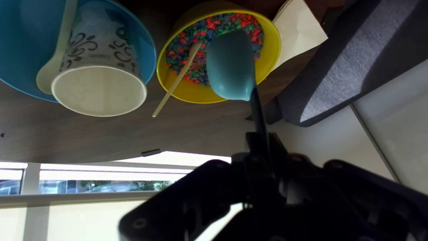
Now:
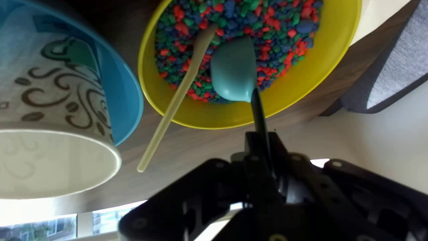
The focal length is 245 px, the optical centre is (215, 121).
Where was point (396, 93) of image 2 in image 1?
[322, 113]
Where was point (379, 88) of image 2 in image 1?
[311, 106]
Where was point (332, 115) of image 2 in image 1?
[274, 123]
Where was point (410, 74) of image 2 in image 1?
[334, 99]
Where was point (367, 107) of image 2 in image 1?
[301, 120]
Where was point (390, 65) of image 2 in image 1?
[321, 88]
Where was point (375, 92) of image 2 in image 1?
[307, 109]
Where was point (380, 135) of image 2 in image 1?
[308, 145]
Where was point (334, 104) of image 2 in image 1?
[276, 114]
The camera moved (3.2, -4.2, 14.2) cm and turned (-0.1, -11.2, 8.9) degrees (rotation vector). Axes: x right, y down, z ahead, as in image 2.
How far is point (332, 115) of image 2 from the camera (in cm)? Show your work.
Match in image 1: (274, 123)
Lens distortion: small
With the camera's turn undone = (274, 123) rotated by (0.1, 11.2, -8.9) degrees = (327, 109)
Parallax in y = 109 - 115 = -6 px, too small to triangulate
Estimated depth ≈ 167.3 cm
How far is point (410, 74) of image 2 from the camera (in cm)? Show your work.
Match in image 1: (334, 99)
Lens distortion: small
With the camera's turn undone = (334, 99) rotated by (0.1, 11.2, -8.9) degrees = (394, 71)
Parallax in x = 394 - 410 = -16 px
Pixels from centre = 394 - 215 = 179 px
Depth = (focal length * move right - pixels from centre * move ahead) / parallax = (245 * 3.2 - 179 * 14.2) / (-16) = (784 - 2541.8) / (-16) = -1757.8 / (-16) = 109.9 cm
